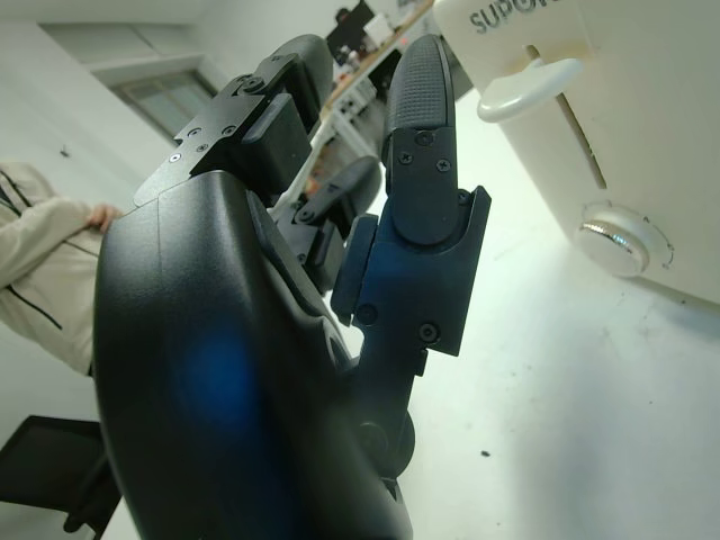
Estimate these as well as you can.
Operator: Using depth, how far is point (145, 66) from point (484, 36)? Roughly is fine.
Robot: 3732 millimeters
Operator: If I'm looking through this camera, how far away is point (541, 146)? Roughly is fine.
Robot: 173 millimeters
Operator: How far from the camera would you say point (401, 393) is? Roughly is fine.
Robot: 76 millimeters
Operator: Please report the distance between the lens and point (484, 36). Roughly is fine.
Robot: 145 millimeters
